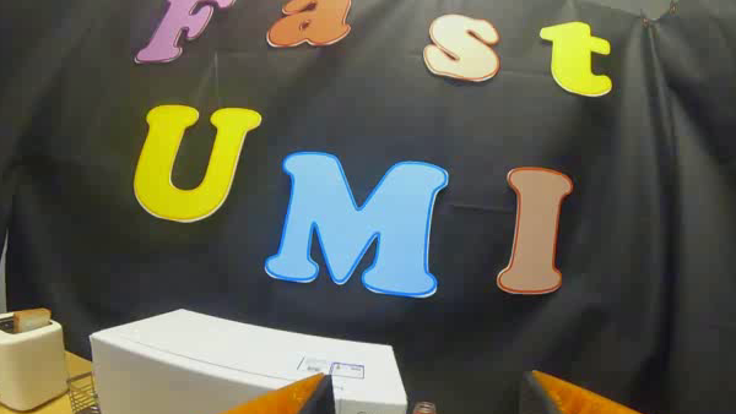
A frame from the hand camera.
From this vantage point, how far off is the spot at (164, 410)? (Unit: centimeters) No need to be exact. about 37 cm
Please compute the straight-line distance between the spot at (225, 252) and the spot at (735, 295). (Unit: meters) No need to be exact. about 1.00 m
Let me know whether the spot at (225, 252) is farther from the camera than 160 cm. no
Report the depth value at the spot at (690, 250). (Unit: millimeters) about 590 mm
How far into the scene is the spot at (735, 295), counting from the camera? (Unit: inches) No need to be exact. about 18 in
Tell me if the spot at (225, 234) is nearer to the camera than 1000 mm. yes
